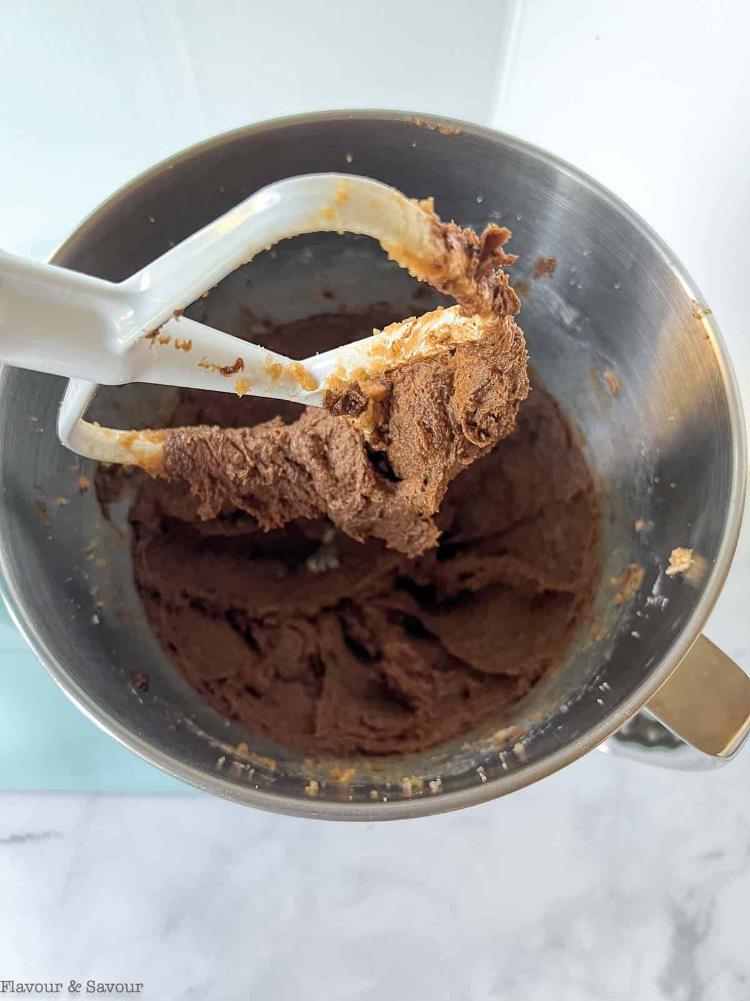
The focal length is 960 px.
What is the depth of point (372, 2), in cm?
40.3
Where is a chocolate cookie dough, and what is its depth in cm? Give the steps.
Position in the image: (371, 599)
Opposite edges: (147, 603), (595, 558)
Size in the image = √((595 - 147)² + (603 - 558)²) = 450 px
True size ≈ 16.5 cm
Distance = focal length · true size / size in the image = 960 · 16.5 / 450 = 35.2 cm
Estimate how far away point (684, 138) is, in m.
0.364
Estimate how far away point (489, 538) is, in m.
0.366
